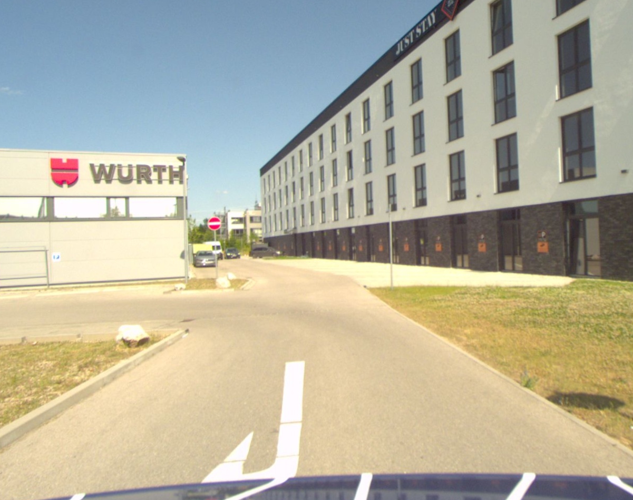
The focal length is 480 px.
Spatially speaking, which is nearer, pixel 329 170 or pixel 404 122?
pixel 404 122

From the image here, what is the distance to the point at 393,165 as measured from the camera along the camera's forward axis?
31753 millimetres

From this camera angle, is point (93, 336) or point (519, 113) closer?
point (93, 336)

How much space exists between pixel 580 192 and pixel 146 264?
67.7 ft

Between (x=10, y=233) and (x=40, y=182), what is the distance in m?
2.72

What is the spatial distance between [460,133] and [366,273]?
8.94 metres

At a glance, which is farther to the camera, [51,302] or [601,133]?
[51,302]

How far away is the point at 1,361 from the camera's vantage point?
9.35 m

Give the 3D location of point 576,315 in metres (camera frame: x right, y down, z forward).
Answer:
(5.21, 1.31, 9.05)

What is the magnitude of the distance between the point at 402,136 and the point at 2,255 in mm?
22358

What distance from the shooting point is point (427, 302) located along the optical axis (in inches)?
514

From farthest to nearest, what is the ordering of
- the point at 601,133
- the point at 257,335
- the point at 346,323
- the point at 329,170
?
the point at 329,170 > the point at 601,133 > the point at 346,323 > the point at 257,335

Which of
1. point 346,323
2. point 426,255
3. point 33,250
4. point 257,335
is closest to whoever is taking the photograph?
point 257,335

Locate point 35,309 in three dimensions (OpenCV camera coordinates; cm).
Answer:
(-933, 197, 1746)

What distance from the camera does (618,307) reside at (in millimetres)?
9857

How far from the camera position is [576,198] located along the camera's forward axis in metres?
16.6

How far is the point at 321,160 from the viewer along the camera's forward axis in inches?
1898

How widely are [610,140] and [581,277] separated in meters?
4.99

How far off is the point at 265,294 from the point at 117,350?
9206 mm

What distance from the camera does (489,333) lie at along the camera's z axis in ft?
27.3

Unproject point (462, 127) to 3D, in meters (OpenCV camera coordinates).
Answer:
(7.84, -6.46, 24.47)

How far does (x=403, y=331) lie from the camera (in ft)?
30.6

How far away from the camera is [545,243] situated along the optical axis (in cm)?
1835
